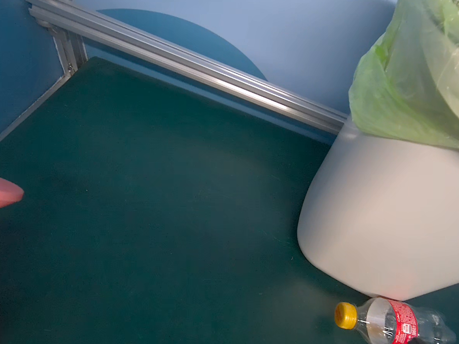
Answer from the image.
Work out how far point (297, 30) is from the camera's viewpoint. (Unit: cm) The depth is 42.2 cm.
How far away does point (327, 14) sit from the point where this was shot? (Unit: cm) The camera is 39.4 cm from point (327, 14).
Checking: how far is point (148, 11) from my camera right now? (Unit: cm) About 46.6 cm from the camera.
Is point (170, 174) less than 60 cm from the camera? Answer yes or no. yes
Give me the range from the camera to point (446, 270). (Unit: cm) Estimated at 23.5 cm.
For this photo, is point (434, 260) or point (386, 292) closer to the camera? Point (434, 260) is closest.
